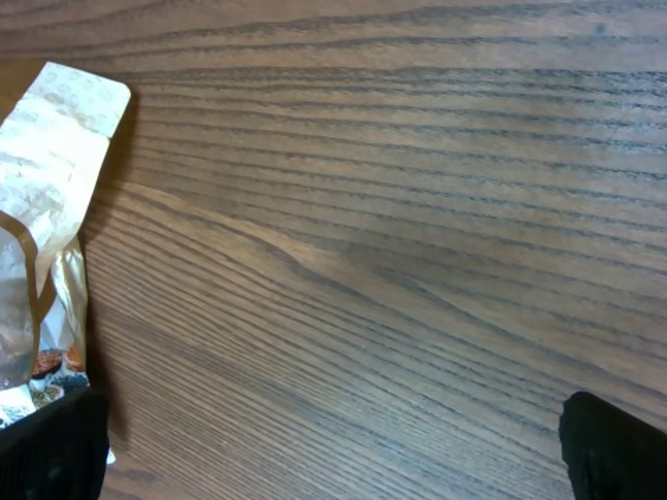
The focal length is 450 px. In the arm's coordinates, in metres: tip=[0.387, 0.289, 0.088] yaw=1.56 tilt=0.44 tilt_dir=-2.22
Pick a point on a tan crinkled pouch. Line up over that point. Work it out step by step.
Tan crinkled pouch: pixel (14, 118)
Where the gripper would land: (429, 298)
Offset right in the picture ≈ -0.186 m
Offset up in the picture ≈ 0.073 m
Picture right, in the arm's axes = (cos(yaw), sin(yaw)) = (cos(1.56), sin(1.56)) = (0.011, 1.000)
Picture up, in the arm's axes = (-sin(yaw), cos(yaw)) = (-1.000, 0.011)
Move = offset right × picture right + offset up × picture up = -0.186 × (0.011, 1.000) + 0.073 × (-1.000, 0.011) = (-0.075, -0.185) m
Goal = tip + move = (0.387, 0.289) + (-0.075, -0.185) = (0.312, 0.104) m
Length of the move = √((-0.075)² + (-0.185)²) = 0.200 m
Lined up before the move (within 0.02 m)? 0.200 ≥ 0.02, so no
